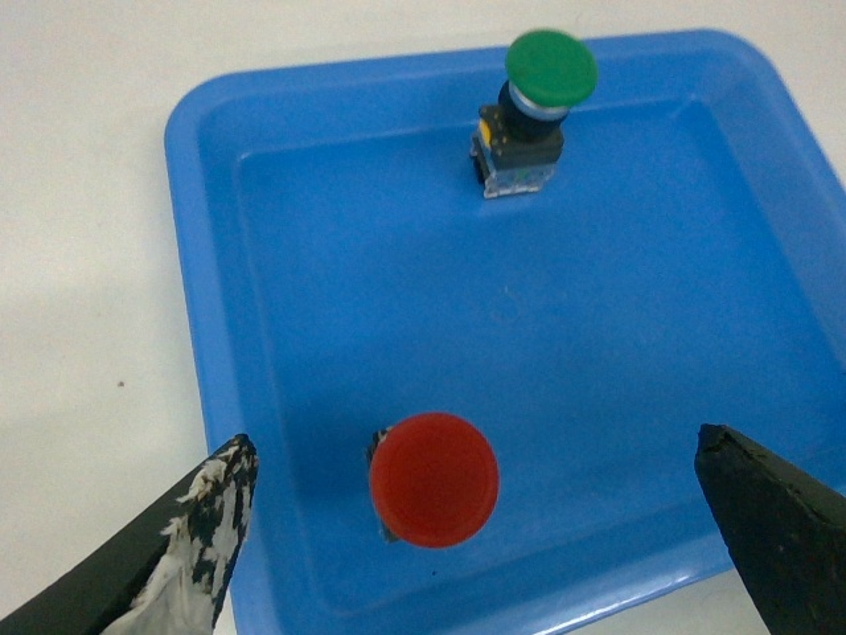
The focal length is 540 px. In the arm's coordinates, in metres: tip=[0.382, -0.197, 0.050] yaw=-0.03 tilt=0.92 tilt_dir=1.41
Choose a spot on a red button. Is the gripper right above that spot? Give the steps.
Red button: pixel (432, 468)
Where the gripper would land: (431, 488)
Gap right in the picture: about 0.001 m
Gap up in the picture: about 0.005 m
Picture right, in the arm's axes = (cos(yaw), sin(yaw)) = (cos(-0.03), sin(-0.03)) = (1.000, -0.030)
Picture up, in the arm's axes = (-sin(yaw), cos(yaw)) = (0.030, 1.000)
Move = gap right * picture right + gap up * picture up = 0.001 * (1.000, -0.030) + 0.005 * (0.030, 1.000) = (0.001, 0.005) m
Target = tip + move = (0.382, -0.197) + (0.001, 0.005) = (0.383, -0.192) m
Distance to move = sqrt(0.001^2 + 0.005^2) = 0.005 m
Lined up (within 0.02 m)? 0.005 < 0.02, so yes
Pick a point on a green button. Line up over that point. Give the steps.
Green button: pixel (550, 66)
Where the gripper would land: (431, 488)
Gap right in the picture: about 0.051 m
Gap up in the picture: about 0.161 m
Picture right, in the arm's axes = (cos(yaw), sin(yaw)) = (cos(-0.03), sin(-0.03)) = (1.000, -0.030)
Picture up, in the arm's axes = (-sin(yaw), cos(yaw)) = (0.030, 1.000)
Move = gap right * picture right + gap up * picture up = 0.051 * (1.000, -0.030) + 0.161 * (0.030, 1.000) = (0.056, 0.159) m
Target = tip + move = (0.382, -0.197) + (0.056, 0.159) = (0.438, -0.038) m
Distance to move = sqrt(0.056^2 + 0.159^2) = 0.169 m
Already lined up (within 0.02 m)? 0.169 >= 0.02, so no
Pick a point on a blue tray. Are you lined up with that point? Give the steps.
Blue tray: pixel (621, 307)
Where the gripper would land: (431, 488)
Gap right in the picture: about 0.110 m
Gap up in the picture: about 0.093 m
Picture right, in the arm's axes = (cos(yaw), sin(yaw)) = (cos(-0.03), sin(-0.03)) = (1.000, -0.030)
Picture up, in the arm's axes = (-sin(yaw), cos(yaw)) = (0.030, 1.000)
Move = gap right * picture right + gap up * picture up = 0.110 * (1.000, -0.030) + 0.093 * (0.030, 1.000) = (0.113, 0.090) m
Target = tip + move = (0.382, -0.197) + (0.113, 0.090) = (0.495, -0.107) m
Distance to move = sqrt(0.113^2 + 0.090^2) = 0.144 m
Lined up (within 0.02 m)? 0.144 >= 0.02, so no
